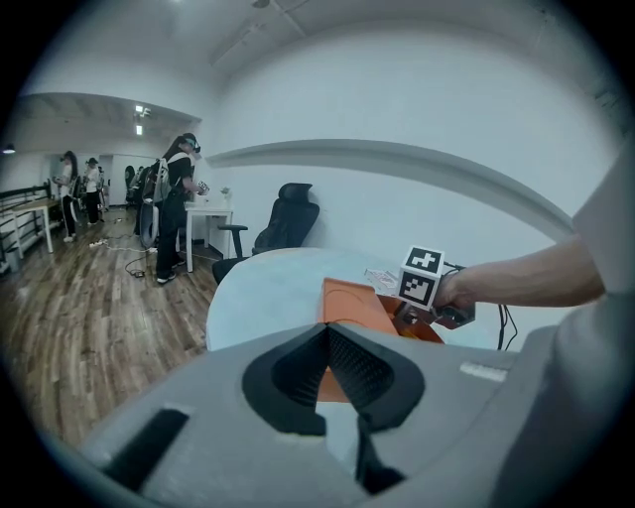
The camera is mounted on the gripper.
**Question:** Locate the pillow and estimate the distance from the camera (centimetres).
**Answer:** I can't find the pillow in this picture.

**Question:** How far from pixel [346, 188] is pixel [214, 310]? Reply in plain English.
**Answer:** The Euclidean distance from pixel [214, 310] to pixel [346, 188] measures 104.9cm.

